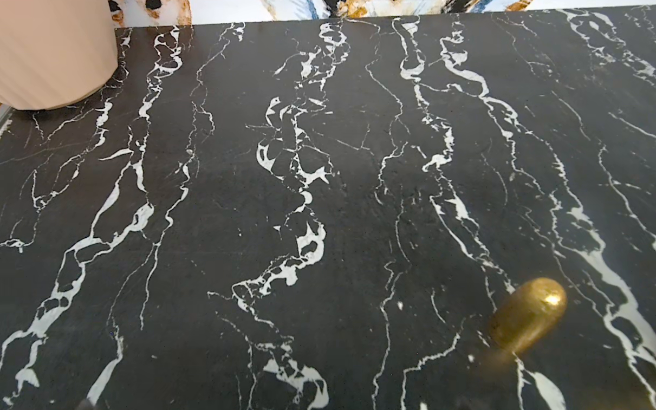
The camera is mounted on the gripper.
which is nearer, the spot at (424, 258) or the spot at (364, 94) spot at (424, 258)
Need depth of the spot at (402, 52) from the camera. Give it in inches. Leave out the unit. 13.4
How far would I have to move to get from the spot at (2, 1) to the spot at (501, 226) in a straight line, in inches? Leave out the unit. 13.0
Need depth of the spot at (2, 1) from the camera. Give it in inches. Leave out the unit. 8.2
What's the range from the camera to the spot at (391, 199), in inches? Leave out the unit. 9.1
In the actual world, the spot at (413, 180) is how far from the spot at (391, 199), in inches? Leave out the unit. 0.8
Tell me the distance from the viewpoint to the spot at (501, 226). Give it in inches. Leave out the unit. 8.7
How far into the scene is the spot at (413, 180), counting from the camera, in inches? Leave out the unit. 9.5
